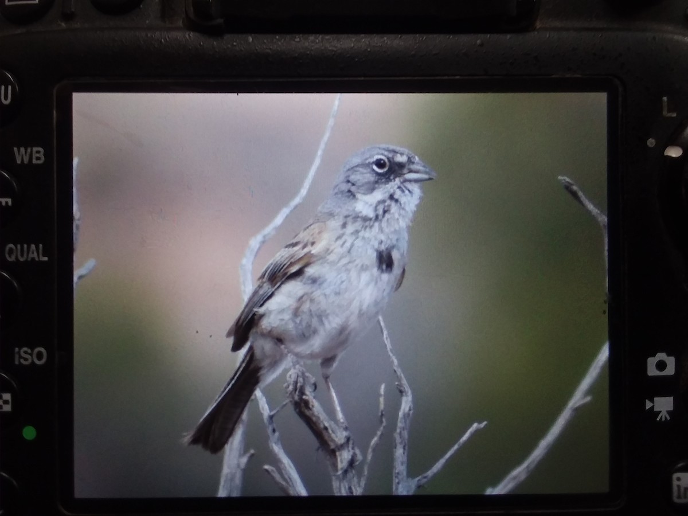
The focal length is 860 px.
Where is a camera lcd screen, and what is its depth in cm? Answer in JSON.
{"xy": [442, 314], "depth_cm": 10.5}
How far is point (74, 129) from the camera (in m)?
0.103
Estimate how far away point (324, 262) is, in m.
0.106
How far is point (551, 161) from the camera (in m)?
0.104
